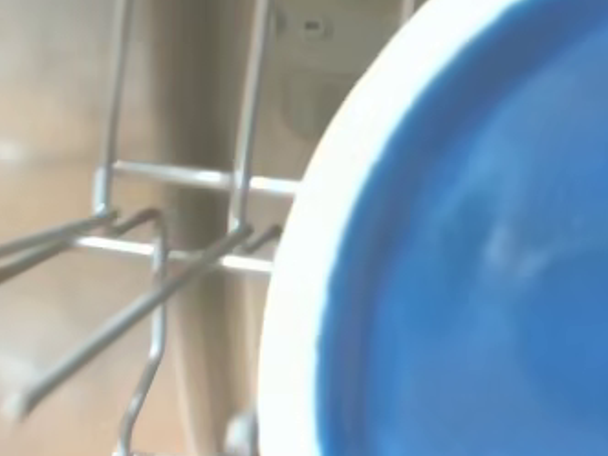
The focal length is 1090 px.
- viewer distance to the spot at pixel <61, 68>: 32.4 cm
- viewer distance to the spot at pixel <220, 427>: 38.5 cm
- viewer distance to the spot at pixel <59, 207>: 33.8 cm
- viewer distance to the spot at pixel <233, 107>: 32.3 cm
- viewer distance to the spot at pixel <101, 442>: 36.9 cm
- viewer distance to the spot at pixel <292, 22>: 28.9 cm
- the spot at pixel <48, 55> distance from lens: 32.3 cm
